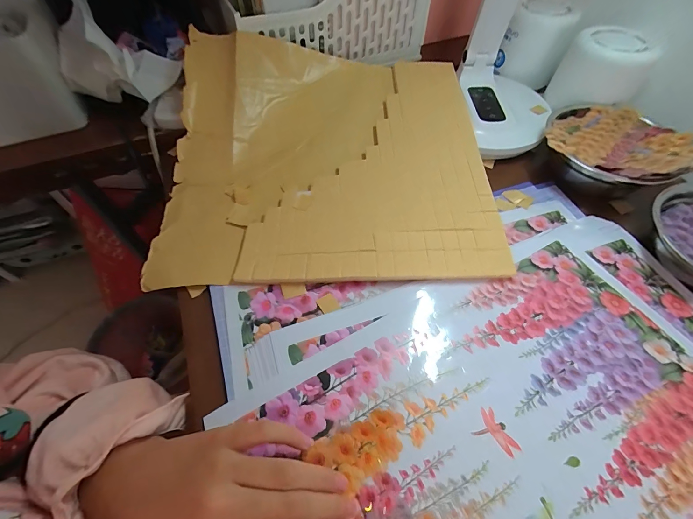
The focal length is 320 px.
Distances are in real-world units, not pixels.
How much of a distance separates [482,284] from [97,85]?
44.9cm

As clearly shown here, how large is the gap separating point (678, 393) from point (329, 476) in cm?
25.1

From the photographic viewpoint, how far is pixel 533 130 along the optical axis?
0.374 meters

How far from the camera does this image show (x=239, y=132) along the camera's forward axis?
1.163 feet

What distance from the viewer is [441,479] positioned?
0.201m

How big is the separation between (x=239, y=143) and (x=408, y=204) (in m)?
0.198

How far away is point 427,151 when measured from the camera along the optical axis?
1.152ft

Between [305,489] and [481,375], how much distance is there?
143mm

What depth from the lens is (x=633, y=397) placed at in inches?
8.96

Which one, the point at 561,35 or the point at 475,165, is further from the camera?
the point at 561,35

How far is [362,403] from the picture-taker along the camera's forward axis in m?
0.225

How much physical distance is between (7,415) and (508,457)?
0.315 m

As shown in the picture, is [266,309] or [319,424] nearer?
[319,424]

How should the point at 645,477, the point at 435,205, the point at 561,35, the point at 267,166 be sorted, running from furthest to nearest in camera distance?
the point at 561,35
the point at 267,166
the point at 435,205
the point at 645,477

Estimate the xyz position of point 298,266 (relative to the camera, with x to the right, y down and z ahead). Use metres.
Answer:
(-0.042, 0.006, 0.277)

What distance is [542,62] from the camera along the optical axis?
43.6 centimetres

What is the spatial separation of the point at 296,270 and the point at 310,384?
93 millimetres

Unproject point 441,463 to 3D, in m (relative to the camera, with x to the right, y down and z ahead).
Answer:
(0.061, 0.130, 0.206)

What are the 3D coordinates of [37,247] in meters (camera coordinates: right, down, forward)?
(-0.892, -0.036, 0.930)

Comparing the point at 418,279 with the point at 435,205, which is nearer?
the point at 418,279

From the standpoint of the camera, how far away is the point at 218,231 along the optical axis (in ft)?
1.040

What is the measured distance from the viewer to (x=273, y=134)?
365 millimetres

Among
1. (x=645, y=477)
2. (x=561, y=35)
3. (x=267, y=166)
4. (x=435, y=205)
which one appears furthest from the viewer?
(x=561, y=35)
